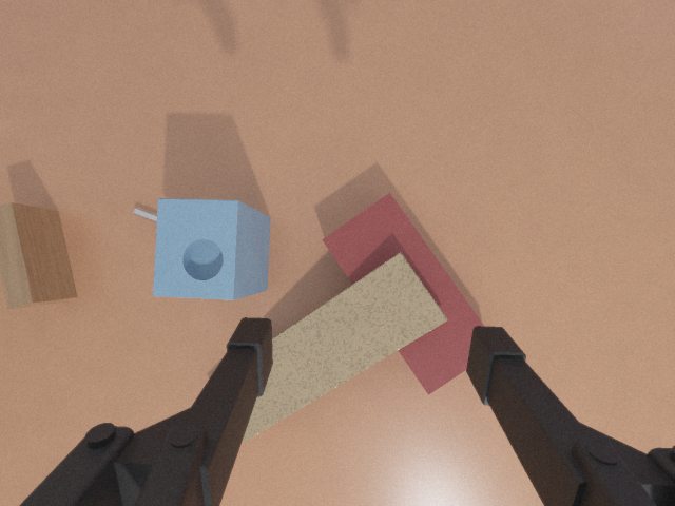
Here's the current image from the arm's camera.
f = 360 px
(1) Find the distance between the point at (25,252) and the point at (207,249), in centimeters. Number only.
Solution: 15.6
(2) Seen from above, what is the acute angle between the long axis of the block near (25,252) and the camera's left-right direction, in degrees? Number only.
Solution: 76
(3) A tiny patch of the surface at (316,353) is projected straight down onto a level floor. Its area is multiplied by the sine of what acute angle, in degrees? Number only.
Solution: 78
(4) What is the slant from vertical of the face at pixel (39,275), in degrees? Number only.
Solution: 0
